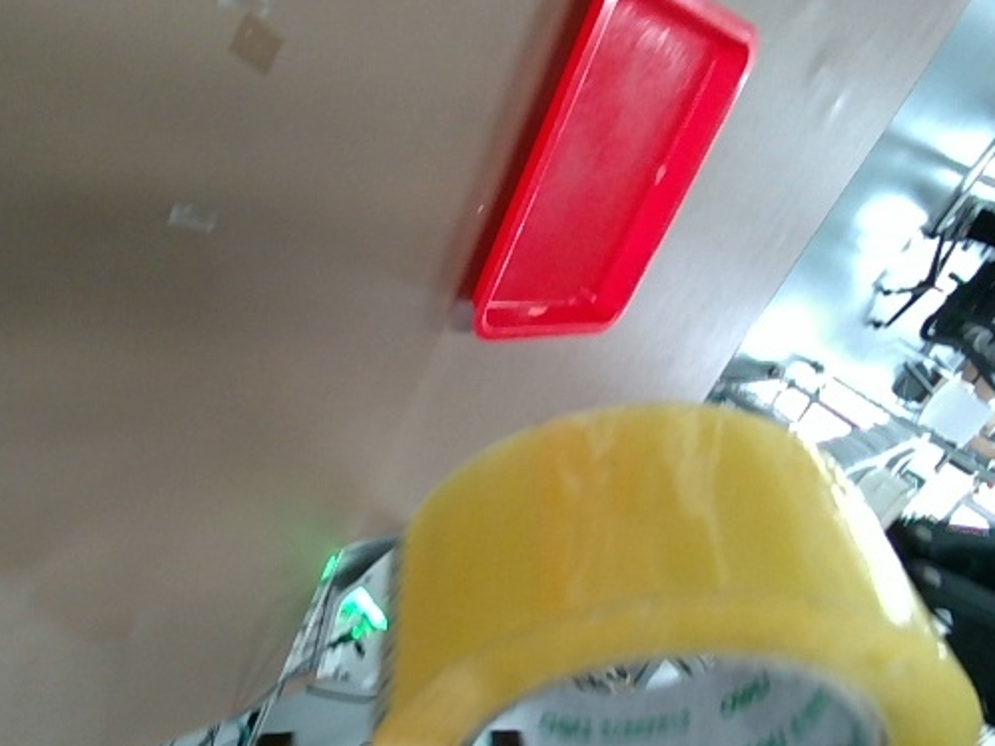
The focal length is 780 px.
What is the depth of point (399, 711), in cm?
16.3
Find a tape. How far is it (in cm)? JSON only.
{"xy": [611, 543], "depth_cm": 15.8}
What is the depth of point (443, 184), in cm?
63.8
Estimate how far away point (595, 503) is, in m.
0.167
